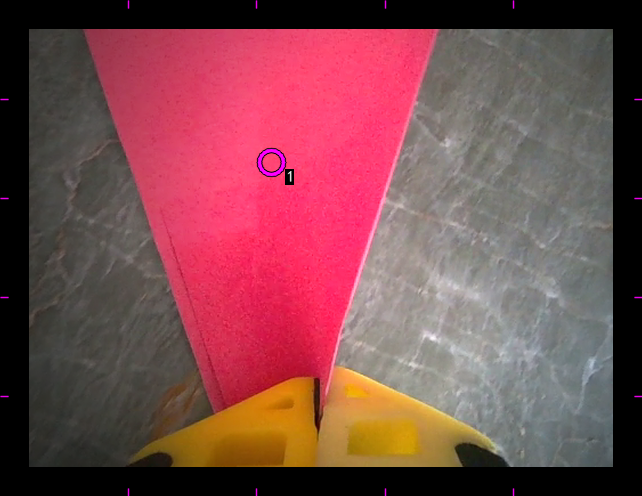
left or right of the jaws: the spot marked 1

I'm going with left.

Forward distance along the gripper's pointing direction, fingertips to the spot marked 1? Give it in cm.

3 centimeters.

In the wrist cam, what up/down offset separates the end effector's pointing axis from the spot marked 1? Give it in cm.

You need 4 centimeters up.

